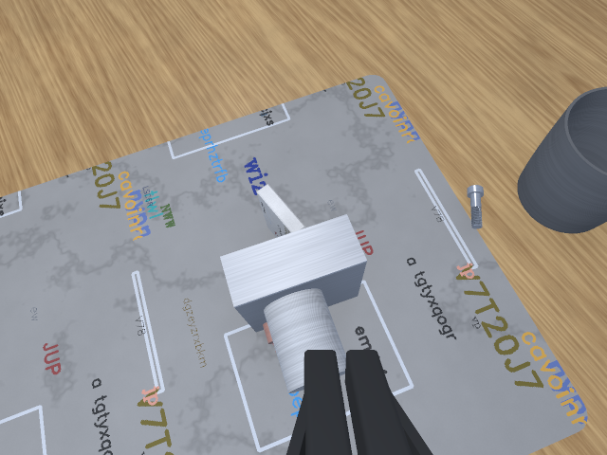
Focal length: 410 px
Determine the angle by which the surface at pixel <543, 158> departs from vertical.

1 degree

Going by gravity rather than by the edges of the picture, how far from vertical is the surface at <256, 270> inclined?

90 degrees

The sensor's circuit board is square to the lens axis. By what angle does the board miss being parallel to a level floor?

24 degrees

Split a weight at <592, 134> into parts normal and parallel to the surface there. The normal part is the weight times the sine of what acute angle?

2 degrees

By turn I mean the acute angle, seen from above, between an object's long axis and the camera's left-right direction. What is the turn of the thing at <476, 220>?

83 degrees

